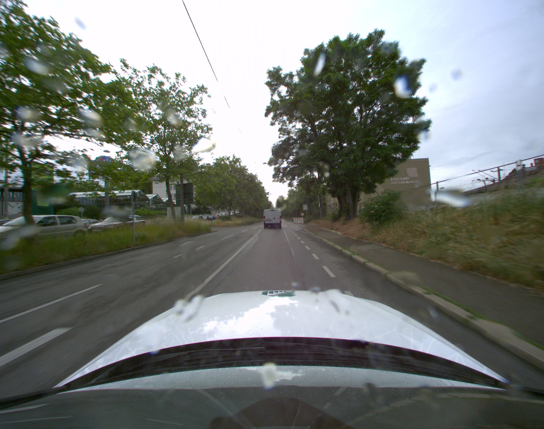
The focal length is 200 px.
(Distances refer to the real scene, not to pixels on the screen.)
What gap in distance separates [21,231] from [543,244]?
1509cm

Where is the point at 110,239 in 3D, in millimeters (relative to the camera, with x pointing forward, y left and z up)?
(10273, 8351, -1300)

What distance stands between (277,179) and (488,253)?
16.5m

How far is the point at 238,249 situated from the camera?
30.5 ft

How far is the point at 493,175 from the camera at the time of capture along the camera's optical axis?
8002mm

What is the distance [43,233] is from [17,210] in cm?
4634

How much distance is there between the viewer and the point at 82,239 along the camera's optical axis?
9225 millimetres

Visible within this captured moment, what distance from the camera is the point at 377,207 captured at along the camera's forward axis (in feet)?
31.9

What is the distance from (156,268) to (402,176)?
40685 millimetres

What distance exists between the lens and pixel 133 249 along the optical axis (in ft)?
34.7

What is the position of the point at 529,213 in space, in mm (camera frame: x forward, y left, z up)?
(4828, -6014, -6)

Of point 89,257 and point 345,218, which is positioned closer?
point 89,257

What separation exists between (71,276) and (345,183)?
1565cm

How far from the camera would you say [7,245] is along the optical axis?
22.2ft

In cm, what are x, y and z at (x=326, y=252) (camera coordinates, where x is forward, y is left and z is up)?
(799, -199, -152)

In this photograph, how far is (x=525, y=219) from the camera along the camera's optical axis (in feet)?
16.1

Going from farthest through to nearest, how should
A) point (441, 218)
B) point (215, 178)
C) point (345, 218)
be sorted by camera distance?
point (215, 178)
point (345, 218)
point (441, 218)

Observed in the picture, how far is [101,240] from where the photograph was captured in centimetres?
936

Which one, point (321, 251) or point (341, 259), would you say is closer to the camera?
point (341, 259)

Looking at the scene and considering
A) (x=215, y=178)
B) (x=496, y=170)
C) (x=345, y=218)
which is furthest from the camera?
(x=215, y=178)

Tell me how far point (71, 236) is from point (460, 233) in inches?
573

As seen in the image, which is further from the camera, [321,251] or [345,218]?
[345,218]

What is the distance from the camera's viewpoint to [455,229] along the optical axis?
6214 mm
